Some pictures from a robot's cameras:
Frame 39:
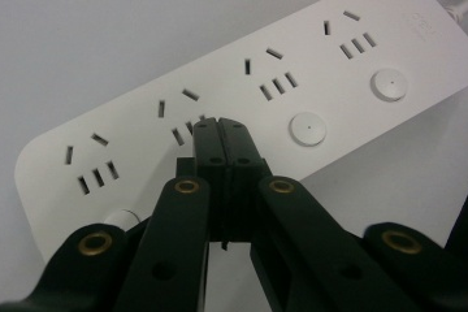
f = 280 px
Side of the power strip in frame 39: right.
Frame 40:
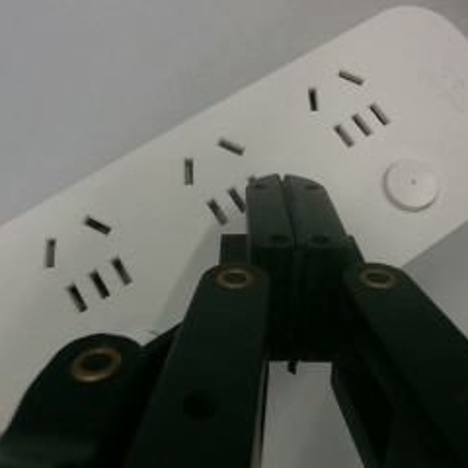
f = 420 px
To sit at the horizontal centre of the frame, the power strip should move right.
